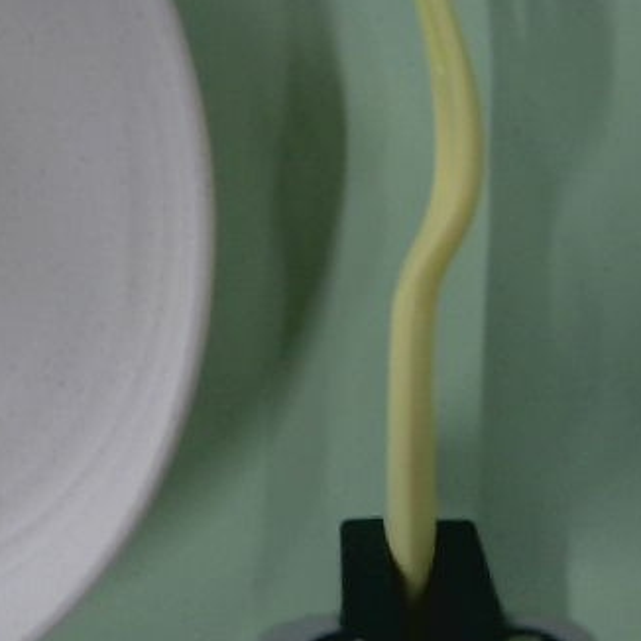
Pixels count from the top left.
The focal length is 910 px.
How far should you strafe to line up with the plate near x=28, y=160 in millimeters? Return JSON. Count right as positive.
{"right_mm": -73}

How far in front of the end effector tip, along its axis, is the plate in millimeters? Return JSON.
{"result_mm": 24}

For alignment with the plate, how much vertical motion in the tool frame does the gripper need in millimeters? Return JSON. Count down as positive.
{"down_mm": -73}

